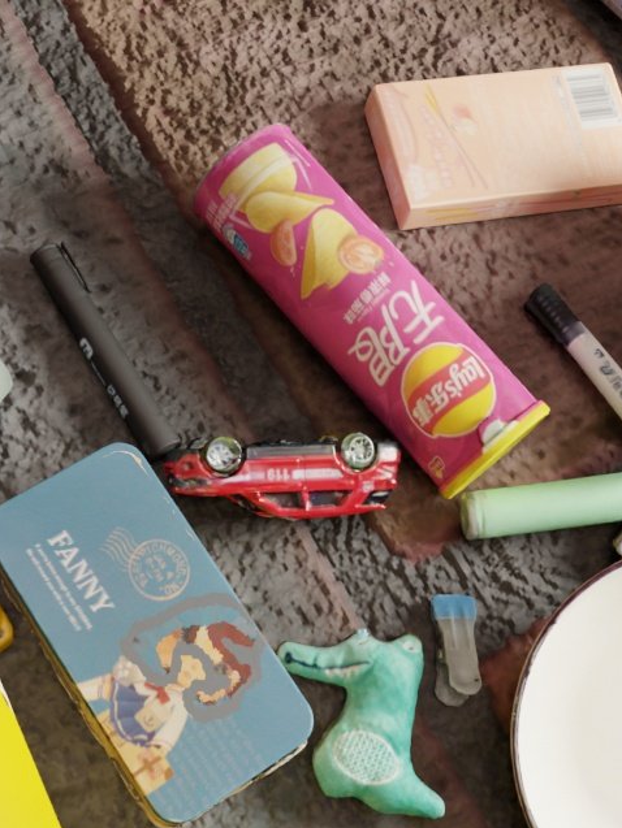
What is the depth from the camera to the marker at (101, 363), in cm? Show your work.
Edge pixels: (41, 247), (167, 455)
Actual size across the view ≈ 12.8 cm
Size in the image = sqrt((167 - 41)^2 + (455 - 247)^2) = 243 px
Focal length ≈ 1190 px
Depth = focal length * actual size / size in the image = 1190 * 12.8 / 243 = 62.7 cm
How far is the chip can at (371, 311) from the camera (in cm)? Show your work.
Edge pixels: (219, 159), (499, 460)
Actual size across the view ≈ 21.8 cm
Size in the image = sqrt((499 - 219)^2 + (460 - 159)^2) = 411 px
Depth = focal length * actual size / size in the image = 1190 * 21.8 / 411 = 63.1 cm
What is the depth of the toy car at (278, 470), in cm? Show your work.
Edge pixels: (156, 465), (401, 457)
Actual size across the view ≈ 12.4 cm
Size in the image = sqrt((401 - 156)^2 + (465 - 457)^2) = 245 px
Depth = focal length * actual size / size in the image = 1190 * 12.4 / 245 = 60.2 cm
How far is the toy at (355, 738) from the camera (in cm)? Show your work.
Edge pixels: (359, 629), (385, 813)
Actual size across the view ≈ 9.1 cm
Size in the image = sqrt((385 - 359)^2 + (813 - 629)^2) = 186 px
Depth = focal length * actual size / size in the image = 1190 * 9.1 / 186 = 58.2 cm
